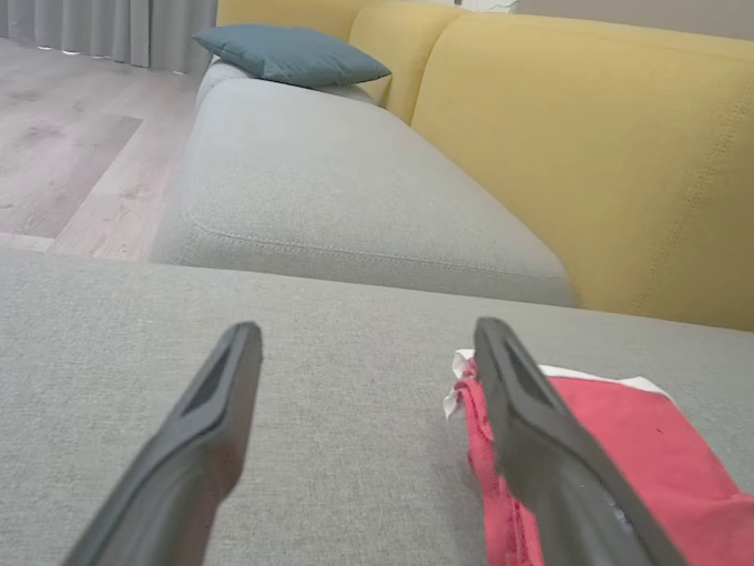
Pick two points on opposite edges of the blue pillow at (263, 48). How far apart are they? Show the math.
True span ≈ 65.8 cm
Edge pixels: (194, 35), (390, 74)
Span in the image = sqrt((390 - 194)^2 + (74 - 35)^2) = 200 px
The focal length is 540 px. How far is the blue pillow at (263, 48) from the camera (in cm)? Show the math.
Distance from the camera = focal length * true span / span in the image = 540 * 65.8 / 200 = 177.7 cm
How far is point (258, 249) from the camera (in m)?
0.621
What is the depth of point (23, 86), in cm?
232.2
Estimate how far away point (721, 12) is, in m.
1.000
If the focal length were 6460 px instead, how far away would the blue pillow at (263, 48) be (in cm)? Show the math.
Distance from the camera = focal length * true span / span in the image = 6460 * 65.8 / 200 = 2125.3 cm
